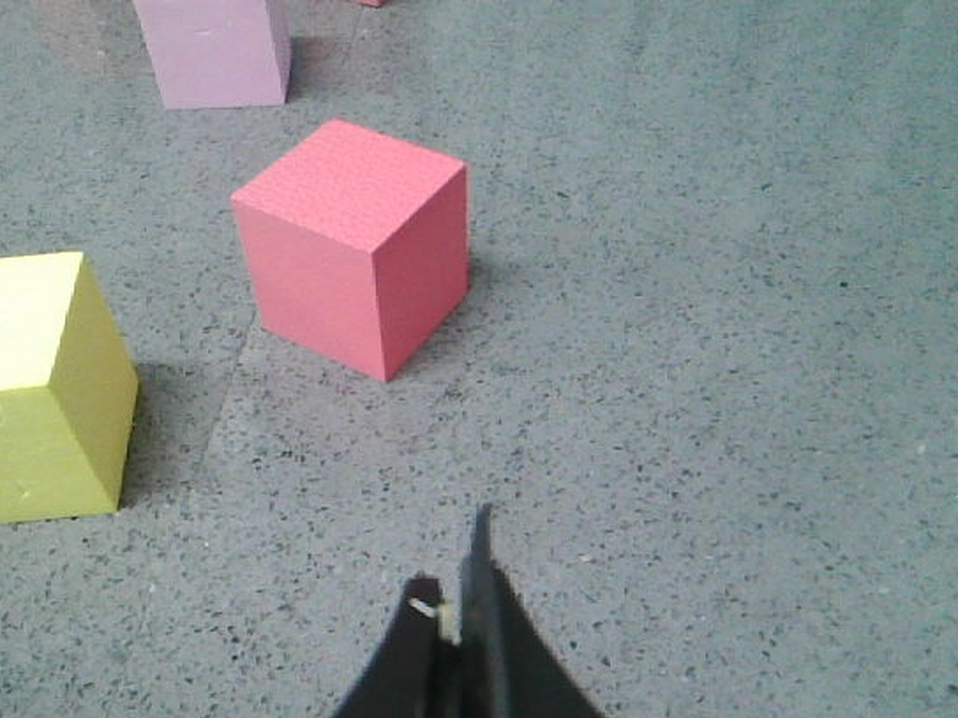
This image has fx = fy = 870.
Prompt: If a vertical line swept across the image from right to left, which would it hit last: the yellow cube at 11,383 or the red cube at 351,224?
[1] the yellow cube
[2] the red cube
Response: 1

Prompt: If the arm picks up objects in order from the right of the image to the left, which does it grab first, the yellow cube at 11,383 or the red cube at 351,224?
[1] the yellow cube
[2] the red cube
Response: 2

